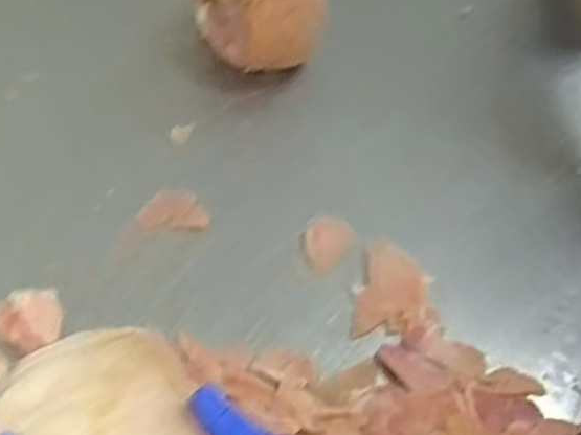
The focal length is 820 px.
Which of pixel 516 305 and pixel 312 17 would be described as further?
pixel 312 17

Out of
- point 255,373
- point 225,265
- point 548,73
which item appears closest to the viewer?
point 255,373

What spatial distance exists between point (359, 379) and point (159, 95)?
337 mm

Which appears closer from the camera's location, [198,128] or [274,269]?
[274,269]

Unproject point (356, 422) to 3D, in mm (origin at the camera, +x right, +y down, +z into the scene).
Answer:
(44, 139, 568)

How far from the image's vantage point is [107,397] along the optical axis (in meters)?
0.36

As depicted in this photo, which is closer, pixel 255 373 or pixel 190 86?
pixel 255 373

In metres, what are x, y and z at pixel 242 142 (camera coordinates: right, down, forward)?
(-0.044, -0.068, 0.744)

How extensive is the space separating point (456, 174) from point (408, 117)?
67 millimetres

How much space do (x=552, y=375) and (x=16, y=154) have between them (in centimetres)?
48.7

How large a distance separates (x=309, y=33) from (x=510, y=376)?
0.35 m

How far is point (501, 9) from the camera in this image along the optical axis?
0.87 m

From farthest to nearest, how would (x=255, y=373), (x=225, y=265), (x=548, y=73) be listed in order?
(x=548, y=73)
(x=225, y=265)
(x=255, y=373)

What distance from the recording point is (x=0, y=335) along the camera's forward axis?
594 mm

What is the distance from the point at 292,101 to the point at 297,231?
0.15 metres

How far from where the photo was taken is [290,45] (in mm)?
752

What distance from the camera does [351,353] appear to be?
0.64 m

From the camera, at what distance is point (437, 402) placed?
593 millimetres

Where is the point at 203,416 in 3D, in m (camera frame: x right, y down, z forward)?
(-0.040, 0.091, 0.376)

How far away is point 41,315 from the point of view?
24.30 inches

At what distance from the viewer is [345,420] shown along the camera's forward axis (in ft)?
1.87

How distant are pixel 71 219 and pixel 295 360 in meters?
0.22

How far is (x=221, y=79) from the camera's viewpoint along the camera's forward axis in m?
0.79
